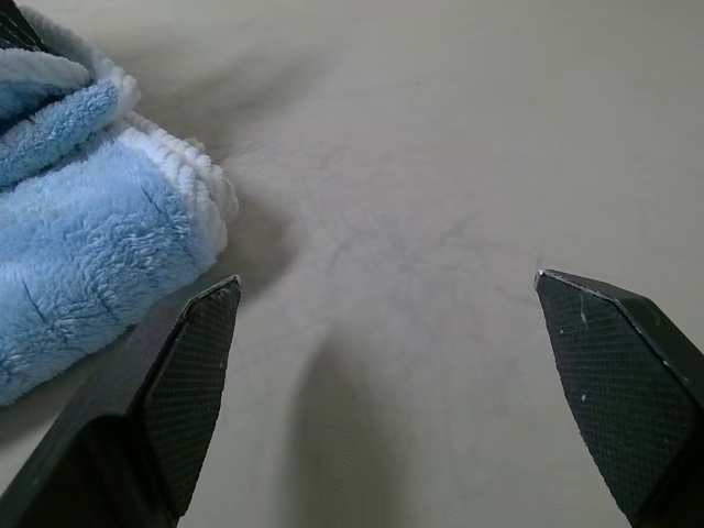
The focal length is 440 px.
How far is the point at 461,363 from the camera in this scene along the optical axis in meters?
0.109

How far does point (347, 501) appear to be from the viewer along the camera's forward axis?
0.090 m

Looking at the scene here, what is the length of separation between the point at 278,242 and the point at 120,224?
0.051 m

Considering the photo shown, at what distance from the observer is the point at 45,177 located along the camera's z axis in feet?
0.365

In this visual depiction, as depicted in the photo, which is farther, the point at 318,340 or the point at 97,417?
the point at 318,340

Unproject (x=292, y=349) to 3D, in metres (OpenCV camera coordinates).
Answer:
(-0.014, 0.022, 0.113)

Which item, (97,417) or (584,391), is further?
(584,391)

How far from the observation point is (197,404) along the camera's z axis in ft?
0.243

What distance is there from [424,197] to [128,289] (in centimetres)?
9.7

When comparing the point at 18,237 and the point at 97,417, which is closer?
the point at 97,417

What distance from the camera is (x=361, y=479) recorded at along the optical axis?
9.3cm

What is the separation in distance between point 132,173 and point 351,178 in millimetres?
75

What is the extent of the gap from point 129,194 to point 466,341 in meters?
0.089

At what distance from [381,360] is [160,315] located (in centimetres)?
5.6

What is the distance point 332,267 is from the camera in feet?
0.428

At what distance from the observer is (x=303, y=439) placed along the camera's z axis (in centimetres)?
9.8

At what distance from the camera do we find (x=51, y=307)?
0.087m

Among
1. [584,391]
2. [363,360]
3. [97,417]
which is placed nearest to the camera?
[97,417]

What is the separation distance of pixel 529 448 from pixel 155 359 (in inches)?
3.02

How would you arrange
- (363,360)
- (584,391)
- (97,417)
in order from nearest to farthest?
(97,417)
(584,391)
(363,360)

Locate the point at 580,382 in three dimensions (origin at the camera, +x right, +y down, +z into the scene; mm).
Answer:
(44, 22, 81)

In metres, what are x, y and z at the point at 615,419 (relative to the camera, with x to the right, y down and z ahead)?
(0.044, 0.025, 0.070)

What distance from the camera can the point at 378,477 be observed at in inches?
3.67
